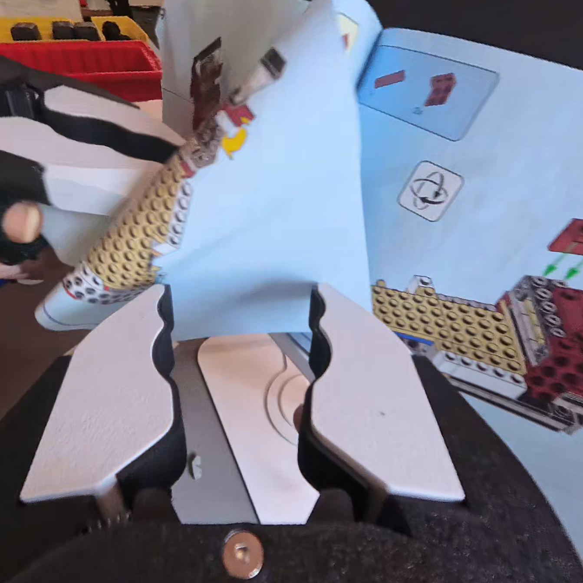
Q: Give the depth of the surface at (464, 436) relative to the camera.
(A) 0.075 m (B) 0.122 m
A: A
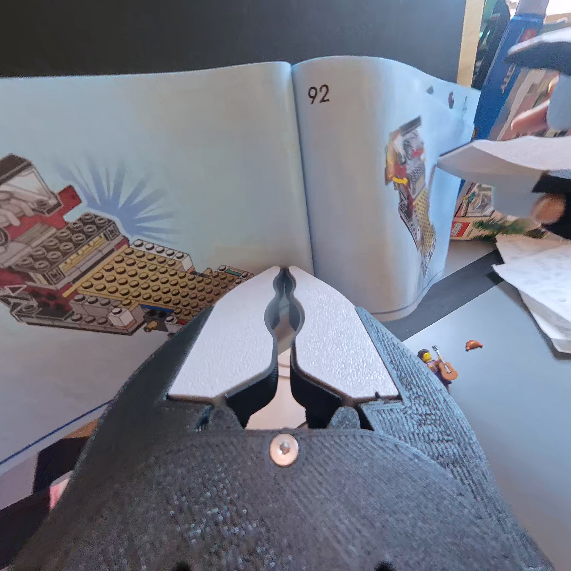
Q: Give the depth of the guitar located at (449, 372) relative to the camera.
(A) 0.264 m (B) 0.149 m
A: A
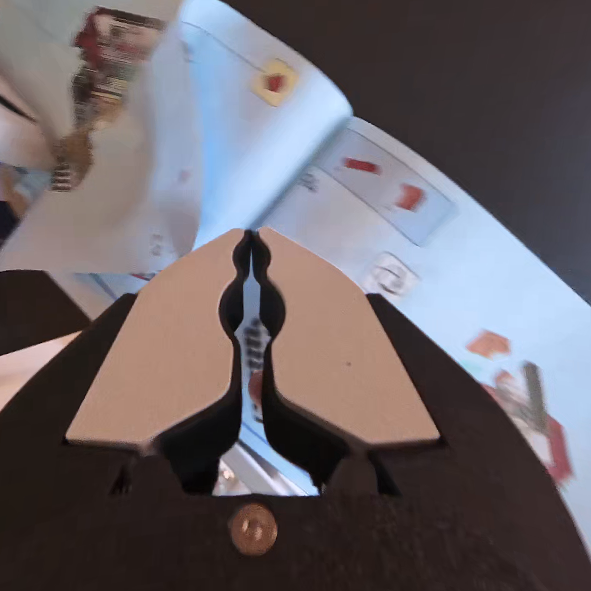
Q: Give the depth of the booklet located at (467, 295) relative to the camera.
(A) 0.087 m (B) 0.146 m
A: B
